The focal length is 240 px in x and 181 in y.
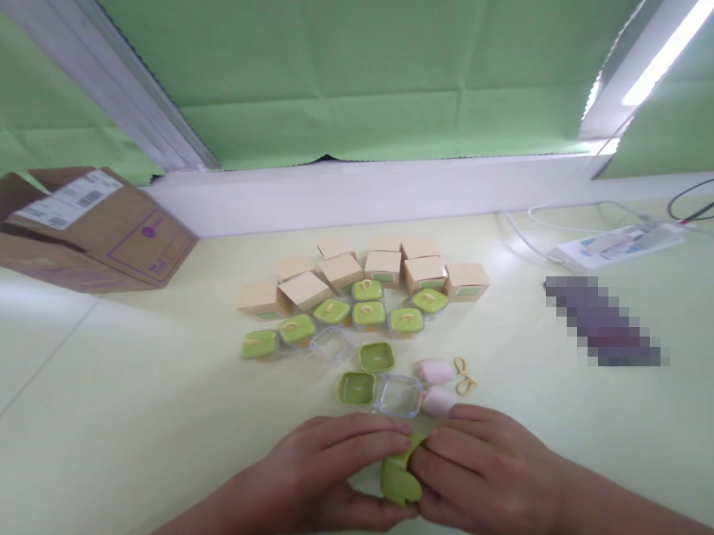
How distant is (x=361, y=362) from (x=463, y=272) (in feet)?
0.687

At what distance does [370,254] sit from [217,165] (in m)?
0.408

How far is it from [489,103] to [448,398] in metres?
0.632

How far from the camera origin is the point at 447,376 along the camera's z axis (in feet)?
0.861

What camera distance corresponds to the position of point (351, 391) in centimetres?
29.0

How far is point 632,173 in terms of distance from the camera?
16.83 inches

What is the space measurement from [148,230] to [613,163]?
0.854m

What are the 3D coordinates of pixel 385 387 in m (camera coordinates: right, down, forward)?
(0.035, 0.192, 0.285)

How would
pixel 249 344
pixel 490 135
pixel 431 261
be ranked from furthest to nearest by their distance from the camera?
pixel 490 135
pixel 431 261
pixel 249 344

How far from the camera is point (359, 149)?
44.1 cm

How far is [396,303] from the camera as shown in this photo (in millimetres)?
380

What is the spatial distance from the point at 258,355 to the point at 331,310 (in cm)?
11.2

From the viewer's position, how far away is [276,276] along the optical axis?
0.371 metres

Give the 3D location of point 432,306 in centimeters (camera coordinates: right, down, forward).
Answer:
(10.3, 7.1, 31.9)

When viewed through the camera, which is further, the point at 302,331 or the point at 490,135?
the point at 490,135

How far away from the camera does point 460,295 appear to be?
0.329 metres

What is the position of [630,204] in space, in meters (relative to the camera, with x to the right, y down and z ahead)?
(0.570, -0.175, 0.454)

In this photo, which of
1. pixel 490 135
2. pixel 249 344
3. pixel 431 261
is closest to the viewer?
pixel 249 344

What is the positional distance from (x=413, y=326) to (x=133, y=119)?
582 millimetres

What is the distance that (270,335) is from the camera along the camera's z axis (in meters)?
0.318

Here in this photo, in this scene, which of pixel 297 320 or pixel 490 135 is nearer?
pixel 297 320

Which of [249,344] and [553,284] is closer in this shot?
[249,344]

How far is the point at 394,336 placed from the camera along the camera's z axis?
329 millimetres
